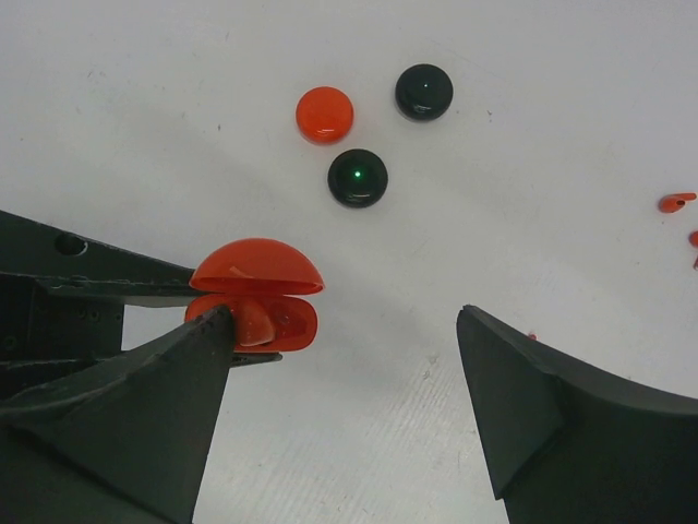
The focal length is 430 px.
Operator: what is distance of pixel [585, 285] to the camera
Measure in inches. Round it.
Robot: Roughly 13 inches
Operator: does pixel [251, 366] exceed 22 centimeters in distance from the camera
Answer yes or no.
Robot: Yes
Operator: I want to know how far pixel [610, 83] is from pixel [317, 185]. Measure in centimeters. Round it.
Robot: Roughly 28 centimeters
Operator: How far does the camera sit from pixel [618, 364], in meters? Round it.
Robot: Roughly 0.33 meters
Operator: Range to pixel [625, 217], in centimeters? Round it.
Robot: Roughly 35 centimeters
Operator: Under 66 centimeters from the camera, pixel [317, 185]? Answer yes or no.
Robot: Yes
